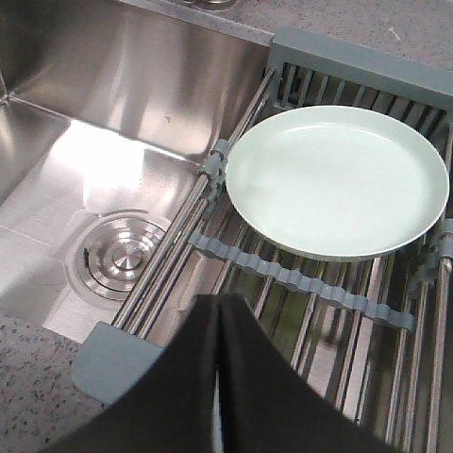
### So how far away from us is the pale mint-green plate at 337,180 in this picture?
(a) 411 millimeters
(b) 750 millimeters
(a) 411 millimeters

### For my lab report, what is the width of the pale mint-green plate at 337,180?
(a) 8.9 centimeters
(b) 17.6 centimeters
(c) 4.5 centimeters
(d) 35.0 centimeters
(b) 17.6 centimeters

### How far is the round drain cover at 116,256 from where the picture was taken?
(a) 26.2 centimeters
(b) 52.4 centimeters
(b) 52.4 centimeters

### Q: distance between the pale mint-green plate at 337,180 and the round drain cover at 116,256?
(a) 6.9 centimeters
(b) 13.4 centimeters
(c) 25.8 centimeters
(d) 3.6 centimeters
(c) 25.8 centimeters

